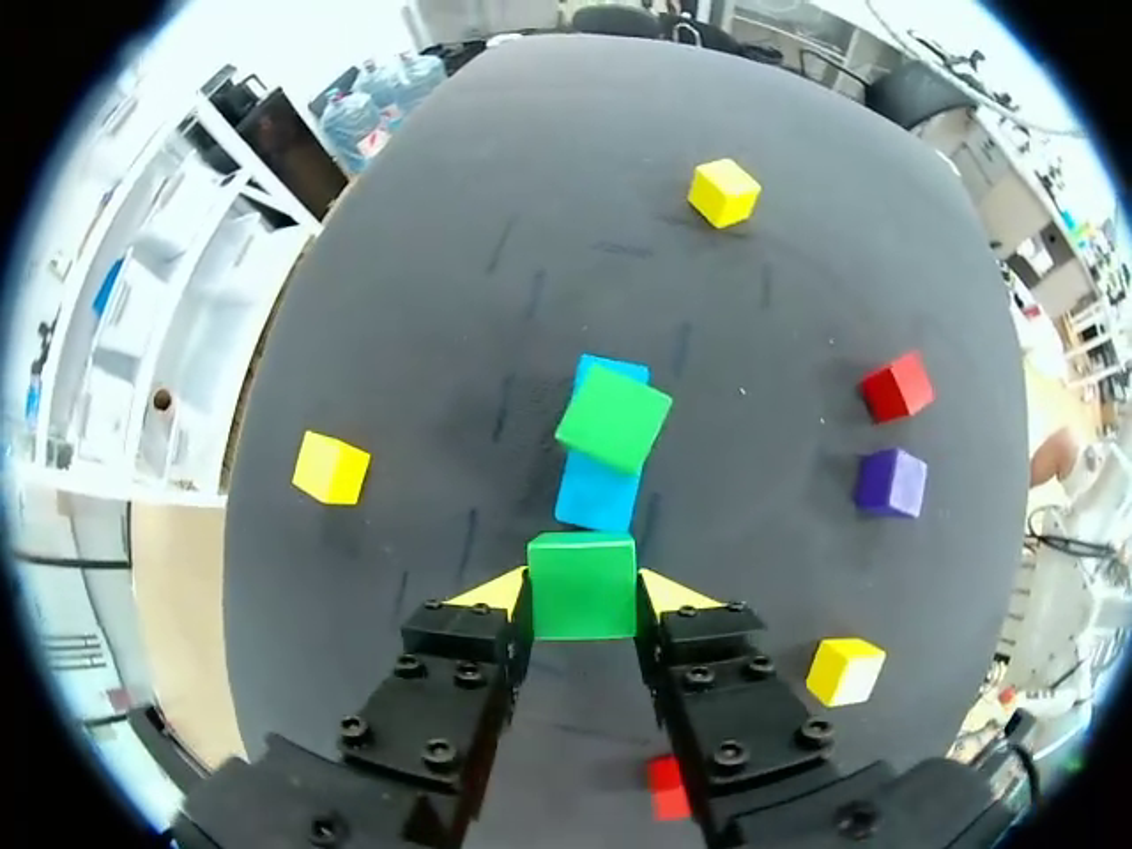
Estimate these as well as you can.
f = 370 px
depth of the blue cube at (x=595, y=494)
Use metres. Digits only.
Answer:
0.147
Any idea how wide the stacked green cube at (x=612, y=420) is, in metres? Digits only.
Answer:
0.030
